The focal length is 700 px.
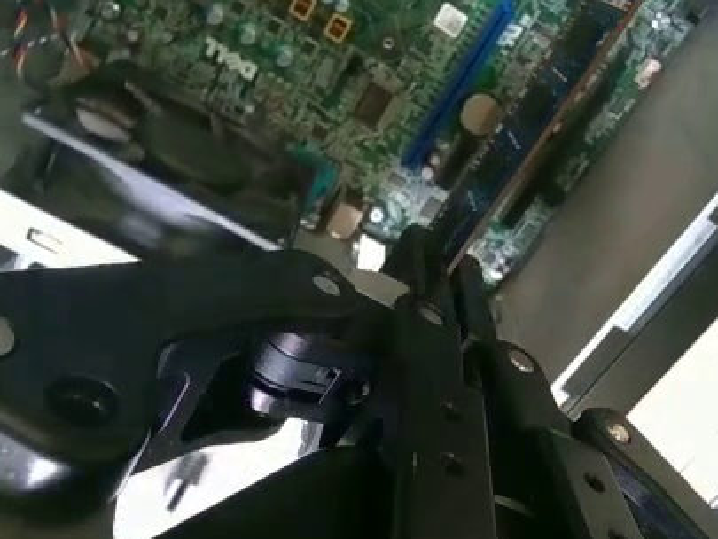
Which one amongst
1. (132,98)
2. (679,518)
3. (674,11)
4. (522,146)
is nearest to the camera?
(679,518)

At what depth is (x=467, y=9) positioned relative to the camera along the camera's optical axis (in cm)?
33.3

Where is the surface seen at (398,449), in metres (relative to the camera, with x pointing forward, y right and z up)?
(0.079, 0.005, -0.021)

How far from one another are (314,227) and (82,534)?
28.9 centimetres

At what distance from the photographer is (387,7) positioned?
334 millimetres

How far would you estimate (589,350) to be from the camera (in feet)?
0.769

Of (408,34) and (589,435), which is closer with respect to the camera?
(589,435)

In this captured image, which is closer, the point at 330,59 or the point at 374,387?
the point at 374,387

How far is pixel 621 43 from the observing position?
332 mm

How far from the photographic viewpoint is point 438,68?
1.132 feet

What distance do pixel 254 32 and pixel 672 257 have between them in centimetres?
21.7

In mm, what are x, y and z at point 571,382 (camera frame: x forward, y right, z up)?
(238, 74, -39)

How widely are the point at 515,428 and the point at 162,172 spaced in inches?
6.69

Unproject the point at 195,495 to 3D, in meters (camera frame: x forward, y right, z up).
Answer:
(0.478, -0.110, -0.153)

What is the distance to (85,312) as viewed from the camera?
0.084 metres

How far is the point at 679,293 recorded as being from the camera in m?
0.219

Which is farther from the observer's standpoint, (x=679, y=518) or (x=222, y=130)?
(x=222, y=130)

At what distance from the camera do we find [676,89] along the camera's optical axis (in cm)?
31.8

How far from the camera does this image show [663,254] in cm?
22.0

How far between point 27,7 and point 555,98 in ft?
0.762

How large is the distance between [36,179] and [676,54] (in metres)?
0.286

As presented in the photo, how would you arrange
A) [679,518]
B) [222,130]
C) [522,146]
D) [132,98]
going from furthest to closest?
[222,130], [132,98], [522,146], [679,518]

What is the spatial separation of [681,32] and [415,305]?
284 mm
